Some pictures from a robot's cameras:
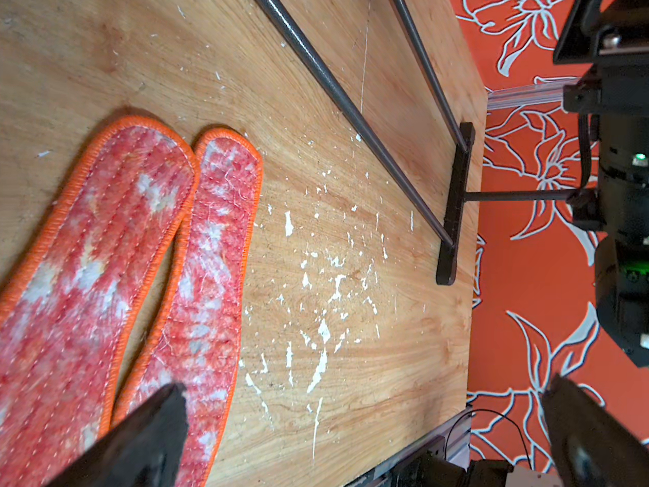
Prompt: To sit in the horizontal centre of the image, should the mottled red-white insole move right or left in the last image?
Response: Right

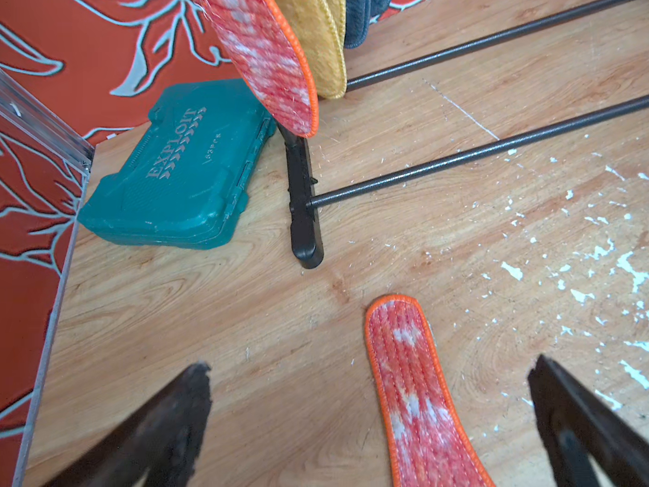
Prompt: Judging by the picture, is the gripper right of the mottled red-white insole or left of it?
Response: Left

